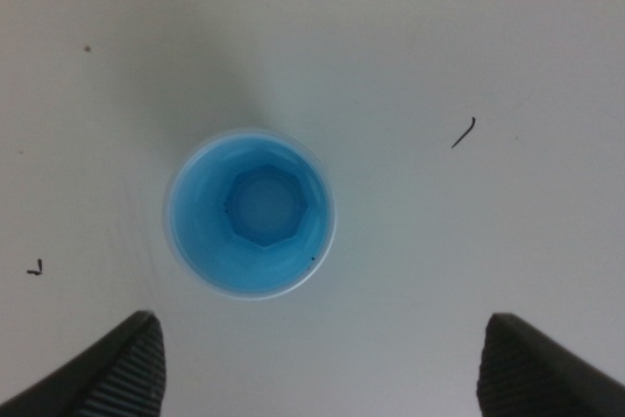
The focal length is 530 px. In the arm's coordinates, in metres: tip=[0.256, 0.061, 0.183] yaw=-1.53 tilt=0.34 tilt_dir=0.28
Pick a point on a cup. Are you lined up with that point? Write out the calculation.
Cup: at (250, 214)
Going straight down, the gripper lands at: (333, 255)
Gap right in the picture ~ -0.048 m
Gap up in the picture ~ 0.023 m
Picture right, in the arm's axes = (cos(yaw), sin(yaw)) = (cos(-1.53), sin(-1.53)) = (0.041, -0.999)
Picture up, in the arm's axes = (-sin(yaw), cos(yaw)) = (0.999, 0.041)
Move = gap right * picture right + gap up * picture up = -0.048 * (0.041, -0.999) + 0.023 * (0.999, 0.041) = (0.021, 0.049) m
Target = tip + move = (0.256, 0.061) + (0.021, 0.049) = (0.277, 0.110) m
Distance to move = sqrt(0.021**2 + 0.049**2) = 0.053 m
Lined up (within 0.02 m)? 0.053 >= 0.02, so no
